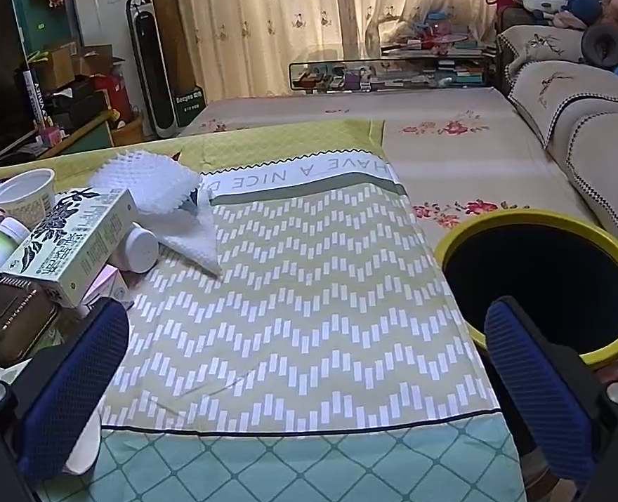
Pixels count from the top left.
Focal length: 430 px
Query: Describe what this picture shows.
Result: A gripper's two dark blue pads frame a cloth-covered table with boxes and other small items on the left, a black bin with a yellow rim on the right, and a sofa and curtains behind.
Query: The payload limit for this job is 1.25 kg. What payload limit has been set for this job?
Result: The payload limit is 1.25 kg.
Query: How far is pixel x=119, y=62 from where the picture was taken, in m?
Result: 2.21 meters.
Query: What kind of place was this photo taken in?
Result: It looks like a home living room with a sofa and curtains.
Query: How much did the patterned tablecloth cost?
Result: Can't tell from the photo.
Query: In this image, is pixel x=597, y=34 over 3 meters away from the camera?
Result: Nope.
